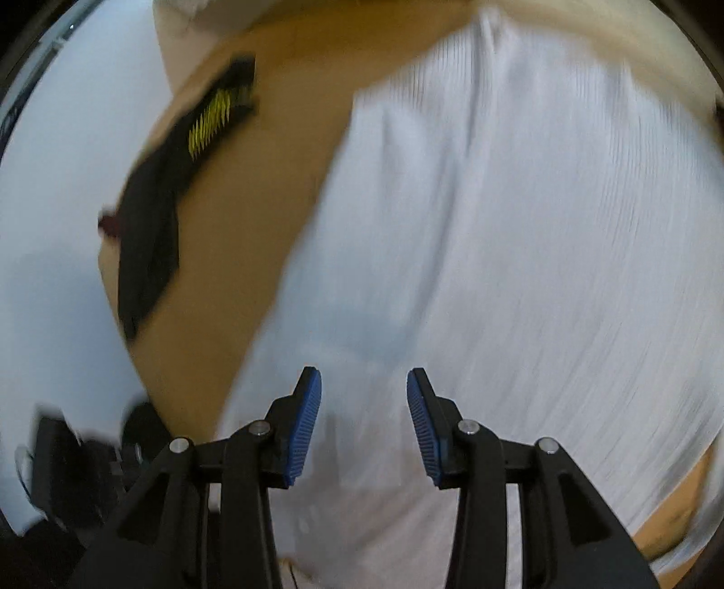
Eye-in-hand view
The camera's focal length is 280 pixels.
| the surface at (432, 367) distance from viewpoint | 0.245 metres |
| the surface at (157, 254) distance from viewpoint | 0.371 metres |
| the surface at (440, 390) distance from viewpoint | 0.242 metres |
